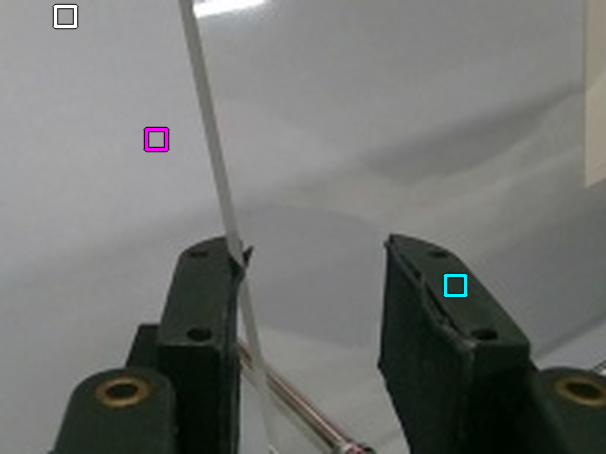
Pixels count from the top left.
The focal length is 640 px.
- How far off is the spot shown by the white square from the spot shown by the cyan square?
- Just about 8.2 in.
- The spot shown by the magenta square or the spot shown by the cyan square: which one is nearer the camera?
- Pretty sure it's the spot shown by the cyan square.
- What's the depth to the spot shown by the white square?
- The depth is 9.5 in.
